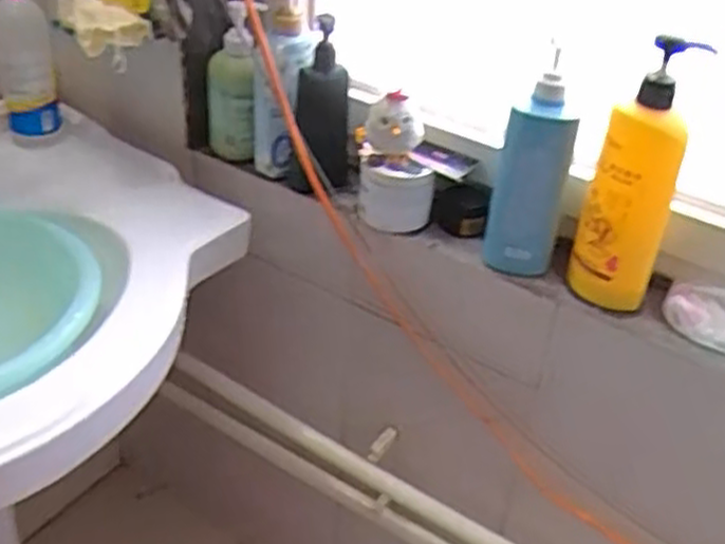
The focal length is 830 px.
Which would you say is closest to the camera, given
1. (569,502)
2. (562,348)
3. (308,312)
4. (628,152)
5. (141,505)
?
(628,152)

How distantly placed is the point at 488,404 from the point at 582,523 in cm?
17.2

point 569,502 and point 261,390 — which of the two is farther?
point 261,390

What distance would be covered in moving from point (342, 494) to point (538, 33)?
2.410 feet

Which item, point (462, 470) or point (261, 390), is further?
point (261, 390)

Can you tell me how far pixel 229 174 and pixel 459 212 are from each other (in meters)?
0.290

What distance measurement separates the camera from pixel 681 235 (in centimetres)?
80.8

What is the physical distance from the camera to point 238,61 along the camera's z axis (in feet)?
3.105

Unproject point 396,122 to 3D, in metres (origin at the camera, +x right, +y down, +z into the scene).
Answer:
(0.035, -0.152, 0.836)

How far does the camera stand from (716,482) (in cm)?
82.2

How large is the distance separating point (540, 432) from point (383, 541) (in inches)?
21.58

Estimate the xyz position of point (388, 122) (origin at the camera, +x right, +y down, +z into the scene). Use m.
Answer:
(0.026, -0.152, 0.838)

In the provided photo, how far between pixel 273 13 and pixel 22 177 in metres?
0.389

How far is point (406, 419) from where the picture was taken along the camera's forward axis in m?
1.046

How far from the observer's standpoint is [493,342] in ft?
2.947

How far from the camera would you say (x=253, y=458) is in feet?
4.773

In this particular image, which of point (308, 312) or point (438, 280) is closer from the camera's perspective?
point (438, 280)

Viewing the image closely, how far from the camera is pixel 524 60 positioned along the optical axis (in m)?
1.318

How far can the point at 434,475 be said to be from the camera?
1.043 metres

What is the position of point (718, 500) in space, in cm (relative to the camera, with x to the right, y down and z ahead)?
(35.8, 23.0, 82.6)

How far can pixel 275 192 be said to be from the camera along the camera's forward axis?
38.09 inches

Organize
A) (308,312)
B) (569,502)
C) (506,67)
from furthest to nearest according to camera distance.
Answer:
(506,67), (308,312), (569,502)

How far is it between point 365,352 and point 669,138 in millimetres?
469
